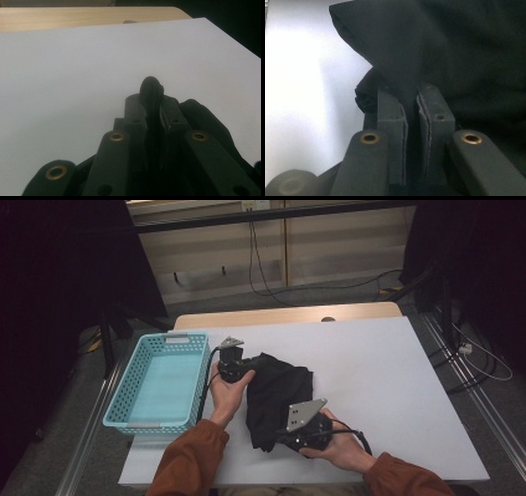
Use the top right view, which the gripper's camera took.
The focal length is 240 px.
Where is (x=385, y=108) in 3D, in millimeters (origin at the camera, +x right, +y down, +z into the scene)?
(-4, 4, 86)

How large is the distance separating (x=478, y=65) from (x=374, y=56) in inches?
3.08

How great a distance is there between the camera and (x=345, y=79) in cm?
17.1

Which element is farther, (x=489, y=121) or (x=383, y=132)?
(x=489, y=121)

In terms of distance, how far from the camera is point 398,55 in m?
0.108

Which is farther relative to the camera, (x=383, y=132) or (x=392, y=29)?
(x=392, y=29)

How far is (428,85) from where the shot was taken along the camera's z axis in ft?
0.360

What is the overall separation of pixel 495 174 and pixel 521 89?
0.376 ft

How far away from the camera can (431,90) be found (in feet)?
0.325

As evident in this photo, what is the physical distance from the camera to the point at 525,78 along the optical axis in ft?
0.518

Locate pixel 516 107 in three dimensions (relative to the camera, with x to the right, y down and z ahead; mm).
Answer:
(71, 6, 142)

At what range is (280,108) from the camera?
15.6 cm

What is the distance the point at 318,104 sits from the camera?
16.1 centimetres

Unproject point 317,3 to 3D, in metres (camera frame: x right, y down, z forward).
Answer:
(-0.070, -0.085, 0.204)

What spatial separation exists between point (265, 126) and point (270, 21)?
93mm

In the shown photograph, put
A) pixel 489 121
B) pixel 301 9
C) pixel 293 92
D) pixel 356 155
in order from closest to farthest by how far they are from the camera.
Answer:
pixel 356 155 < pixel 489 121 < pixel 293 92 < pixel 301 9

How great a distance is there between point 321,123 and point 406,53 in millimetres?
79

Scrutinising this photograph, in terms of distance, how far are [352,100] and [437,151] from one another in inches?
3.77

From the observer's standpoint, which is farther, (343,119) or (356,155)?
(343,119)

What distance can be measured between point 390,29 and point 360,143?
0.211 ft

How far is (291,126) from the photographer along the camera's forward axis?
5.98 inches

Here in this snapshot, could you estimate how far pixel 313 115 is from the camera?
0.157 m

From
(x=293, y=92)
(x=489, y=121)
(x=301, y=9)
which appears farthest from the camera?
(x=301, y=9)
